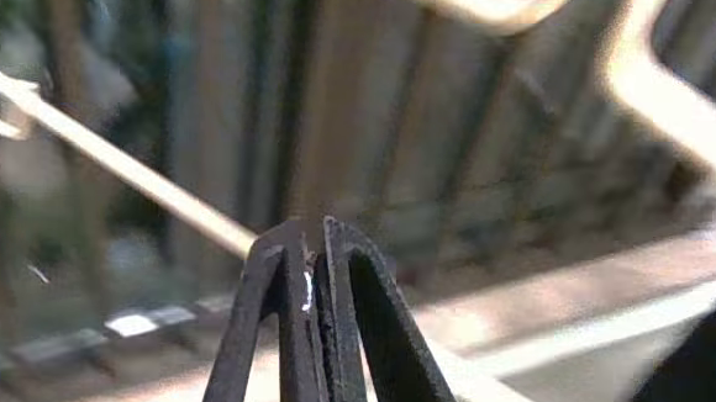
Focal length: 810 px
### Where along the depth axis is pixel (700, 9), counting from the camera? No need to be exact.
1.14 meters.

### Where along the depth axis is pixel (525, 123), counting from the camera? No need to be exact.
1.15 meters.

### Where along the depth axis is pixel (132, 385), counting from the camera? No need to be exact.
1.16 meters.

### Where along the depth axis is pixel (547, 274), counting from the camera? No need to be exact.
1.48 meters.

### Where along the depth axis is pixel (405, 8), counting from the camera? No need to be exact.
0.88 meters.

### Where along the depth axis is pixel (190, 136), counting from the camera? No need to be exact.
0.88 meters.

